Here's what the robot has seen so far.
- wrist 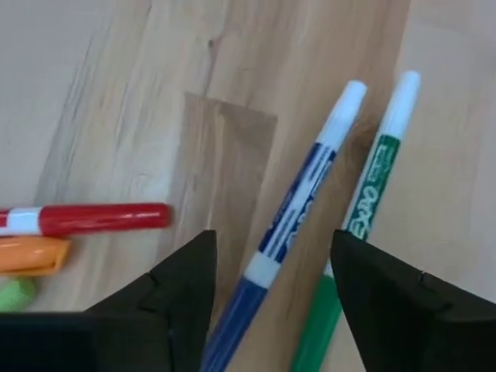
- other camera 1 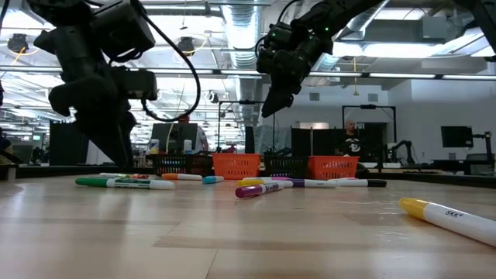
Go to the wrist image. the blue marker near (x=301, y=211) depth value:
0.127 meters.
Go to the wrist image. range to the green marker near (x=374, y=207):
0.127 meters.
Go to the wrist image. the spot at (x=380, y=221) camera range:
0.136 meters.
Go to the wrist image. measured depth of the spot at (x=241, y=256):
0.133 meters.
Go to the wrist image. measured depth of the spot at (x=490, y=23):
0.146 meters.
